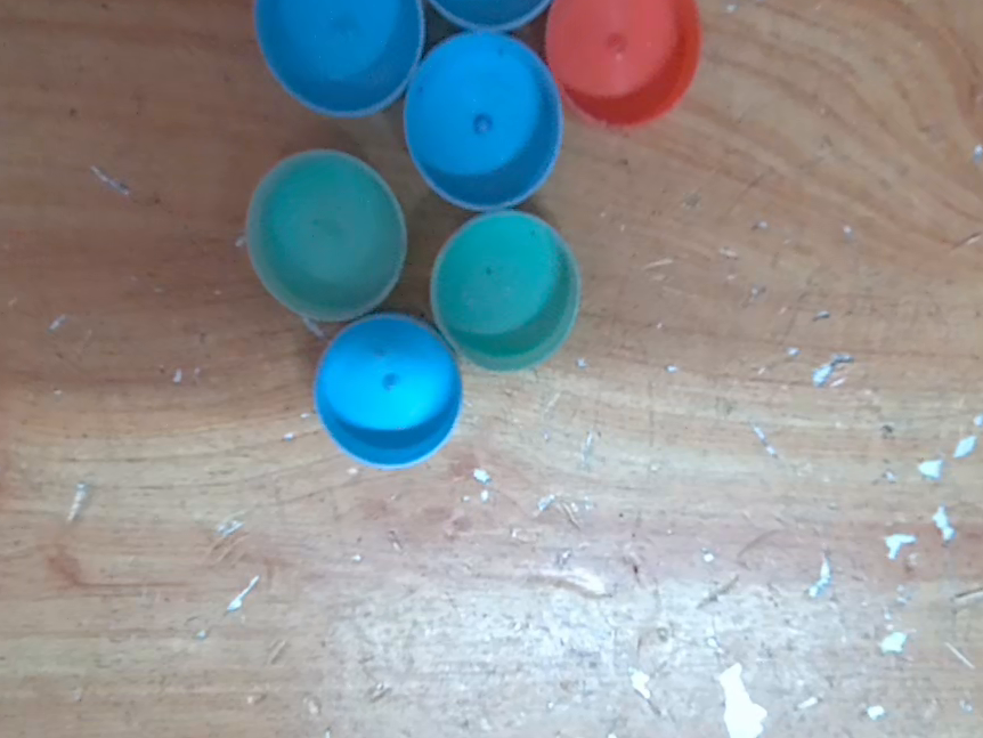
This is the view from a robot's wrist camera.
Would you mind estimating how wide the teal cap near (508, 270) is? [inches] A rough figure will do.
1 in.
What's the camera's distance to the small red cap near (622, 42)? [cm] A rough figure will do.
13 cm.
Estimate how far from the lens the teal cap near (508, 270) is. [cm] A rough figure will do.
14 cm.
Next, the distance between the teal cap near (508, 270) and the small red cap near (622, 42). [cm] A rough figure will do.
4 cm.
